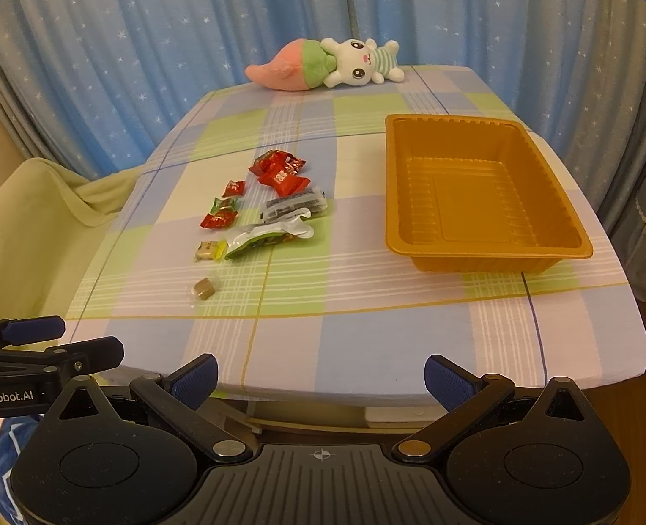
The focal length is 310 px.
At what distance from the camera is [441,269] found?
314mm

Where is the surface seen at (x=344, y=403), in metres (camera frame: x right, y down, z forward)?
(0.020, 0.127, 0.267)

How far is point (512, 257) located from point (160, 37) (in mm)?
1106

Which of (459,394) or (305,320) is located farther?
(305,320)

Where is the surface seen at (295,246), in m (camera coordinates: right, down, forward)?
(-0.033, -0.019, 0.382)

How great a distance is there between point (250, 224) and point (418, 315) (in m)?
0.252

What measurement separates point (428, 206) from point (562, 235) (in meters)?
0.176

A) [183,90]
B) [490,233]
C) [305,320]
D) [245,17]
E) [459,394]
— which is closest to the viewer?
[459,394]

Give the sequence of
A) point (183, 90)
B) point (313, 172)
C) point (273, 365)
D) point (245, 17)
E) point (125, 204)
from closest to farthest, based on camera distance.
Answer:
point (273, 365)
point (313, 172)
point (125, 204)
point (245, 17)
point (183, 90)

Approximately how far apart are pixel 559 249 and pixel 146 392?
32.4 cm

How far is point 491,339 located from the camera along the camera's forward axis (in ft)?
0.874

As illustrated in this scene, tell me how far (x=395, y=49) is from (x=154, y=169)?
24.59 inches

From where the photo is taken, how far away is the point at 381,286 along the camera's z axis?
0.327 meters

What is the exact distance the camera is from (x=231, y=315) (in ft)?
1.100

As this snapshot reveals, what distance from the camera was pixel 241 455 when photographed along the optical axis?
53mm

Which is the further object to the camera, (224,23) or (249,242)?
(224,23)

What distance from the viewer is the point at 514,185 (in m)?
0.387

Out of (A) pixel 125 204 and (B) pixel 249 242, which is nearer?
(B) pixel 249 242

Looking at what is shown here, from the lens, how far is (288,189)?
43.4 cm

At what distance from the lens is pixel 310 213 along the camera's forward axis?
412 mm

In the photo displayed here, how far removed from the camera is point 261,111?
65.8 centimetres

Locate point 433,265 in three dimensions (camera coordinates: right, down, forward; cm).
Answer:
(11.2, 0.3, 30.8)

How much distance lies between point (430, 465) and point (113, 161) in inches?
58.82
